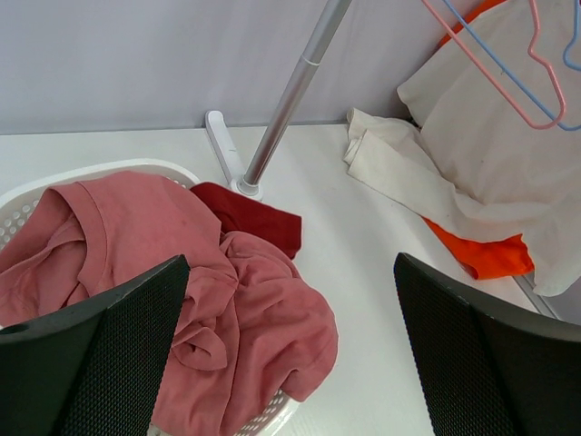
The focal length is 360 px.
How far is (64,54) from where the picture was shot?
1.533ft

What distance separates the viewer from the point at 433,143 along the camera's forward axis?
0.774m

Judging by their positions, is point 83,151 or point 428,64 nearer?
point 83,151

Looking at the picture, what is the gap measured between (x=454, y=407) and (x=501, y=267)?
26.43 inches

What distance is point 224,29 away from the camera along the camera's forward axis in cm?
53.3

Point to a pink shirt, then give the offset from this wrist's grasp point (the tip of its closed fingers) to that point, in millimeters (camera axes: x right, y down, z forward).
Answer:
(245, 308), offset (-51, 78, 238)

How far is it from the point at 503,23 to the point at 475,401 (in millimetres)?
752

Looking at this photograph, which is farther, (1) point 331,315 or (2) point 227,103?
(2) point 227,103

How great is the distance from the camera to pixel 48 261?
32.2 cm

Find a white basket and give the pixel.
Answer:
[91, 173]

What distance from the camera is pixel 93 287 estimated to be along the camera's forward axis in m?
0.313

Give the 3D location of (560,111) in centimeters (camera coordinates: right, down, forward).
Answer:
(40.5, -16.6, 53.3)

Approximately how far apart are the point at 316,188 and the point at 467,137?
1.066ft

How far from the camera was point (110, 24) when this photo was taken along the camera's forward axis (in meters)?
0.462

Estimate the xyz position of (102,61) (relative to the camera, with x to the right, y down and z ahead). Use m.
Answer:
(-0.270, -0.225, 0.495)

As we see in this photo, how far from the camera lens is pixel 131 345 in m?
0.099

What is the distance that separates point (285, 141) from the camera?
0.697m

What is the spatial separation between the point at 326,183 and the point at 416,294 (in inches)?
21.49

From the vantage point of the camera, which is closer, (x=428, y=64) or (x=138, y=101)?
(x=138, y=101)
